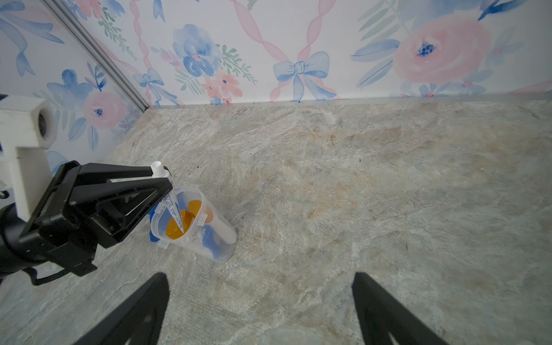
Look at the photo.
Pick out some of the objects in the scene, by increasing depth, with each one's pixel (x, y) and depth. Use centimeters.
clear plastic container: [207, 233]; 27.8 cm
blue plastic object: [208, 241]; 28.7 cm
yellow plastic object: [172, 231]; 28.8 cm
yellow plastic object: [194, 206]; 29.2 cm

